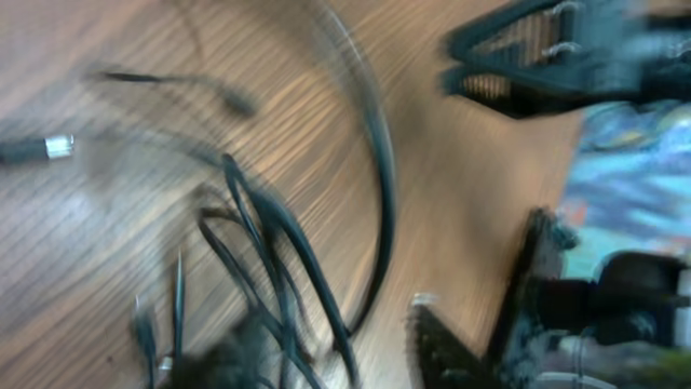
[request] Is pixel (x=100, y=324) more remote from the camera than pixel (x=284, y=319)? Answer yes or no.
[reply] No
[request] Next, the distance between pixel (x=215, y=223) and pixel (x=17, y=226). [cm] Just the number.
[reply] 11
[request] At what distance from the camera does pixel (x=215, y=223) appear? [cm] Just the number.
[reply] 27
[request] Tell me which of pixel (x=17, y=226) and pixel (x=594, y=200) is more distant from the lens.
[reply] pixel (x=594, y=200)
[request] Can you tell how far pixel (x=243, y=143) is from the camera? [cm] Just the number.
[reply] 29
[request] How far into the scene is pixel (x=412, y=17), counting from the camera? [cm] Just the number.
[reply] 46
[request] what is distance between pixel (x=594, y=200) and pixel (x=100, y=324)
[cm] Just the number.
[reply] 110
